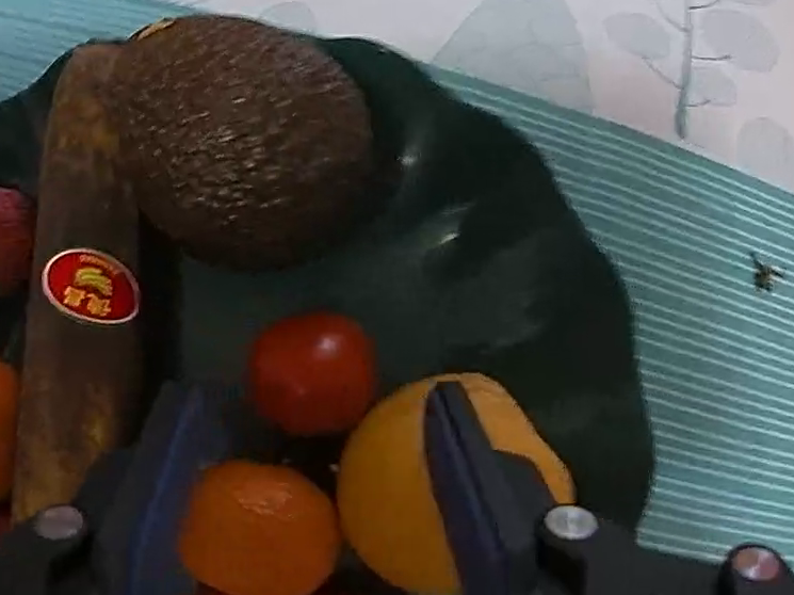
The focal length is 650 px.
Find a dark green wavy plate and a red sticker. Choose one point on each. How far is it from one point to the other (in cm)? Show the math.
Dark green wavy plate: pixel (471, 267), depth ≈ 17.5 cm
Red sticker: pixel (86, 286), depth ≈ 15.7 cm
Difference in the image plane ≈ 10.0 cm
Depth difference = 17.5 - 15.7 = 1.8 cm
Total distance = sqrt(difference in the image plane^2 + depth difference^2) = sqrt(10.0^2 + 1.8^2) = 10.2 cm
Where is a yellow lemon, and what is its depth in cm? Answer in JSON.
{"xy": [389, 512], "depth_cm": 12.7}
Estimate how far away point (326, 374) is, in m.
0.15
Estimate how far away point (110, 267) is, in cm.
16.1
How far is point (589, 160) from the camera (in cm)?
19.4
